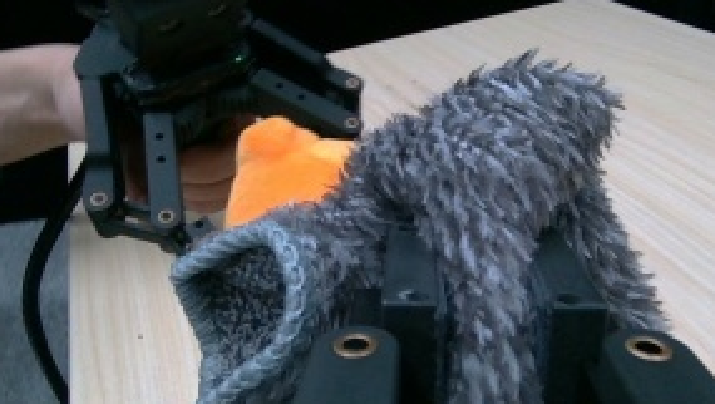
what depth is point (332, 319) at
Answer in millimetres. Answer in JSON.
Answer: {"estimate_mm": 86}
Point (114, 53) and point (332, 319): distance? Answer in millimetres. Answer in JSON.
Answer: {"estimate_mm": 175}
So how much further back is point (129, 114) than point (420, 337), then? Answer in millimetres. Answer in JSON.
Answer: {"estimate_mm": 153}
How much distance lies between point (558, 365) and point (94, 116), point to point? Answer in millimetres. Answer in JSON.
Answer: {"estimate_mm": 190}
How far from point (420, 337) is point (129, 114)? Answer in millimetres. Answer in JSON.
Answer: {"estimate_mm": 188}
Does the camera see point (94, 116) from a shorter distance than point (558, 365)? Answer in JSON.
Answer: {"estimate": false}
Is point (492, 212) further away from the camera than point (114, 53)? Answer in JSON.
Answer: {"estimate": false}
